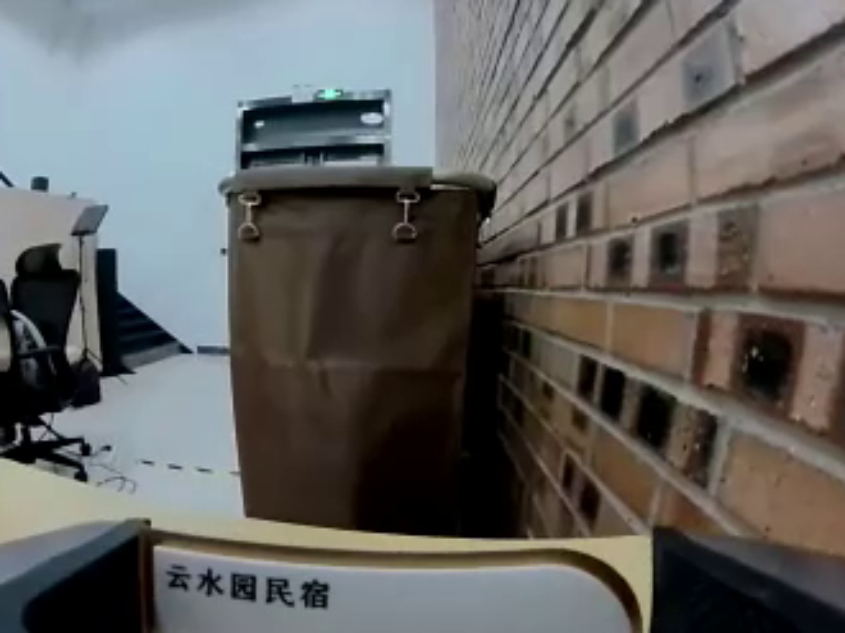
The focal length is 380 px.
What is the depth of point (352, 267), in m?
0.508
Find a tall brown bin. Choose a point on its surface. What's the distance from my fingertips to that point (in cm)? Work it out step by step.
Where the fingertips would meet: at (369, 522), depth ≈ 10.7 cm
Tall brown bin: at (346, 334), depth ≈ 51.4 cm
Ahead = object depth − fingertip depth = 51.4 − 10.7 = 40.7 cm
Right of the fingertips ≈ -5.5 cm
Down from the fingertips ≈ -6.2 cm
Distance = √(ahead² + right² + down²) = √(40.7² + (-5.5)² + (-6.2)²) = 41.5 cm
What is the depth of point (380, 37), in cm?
371.1
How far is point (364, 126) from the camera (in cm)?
396.1
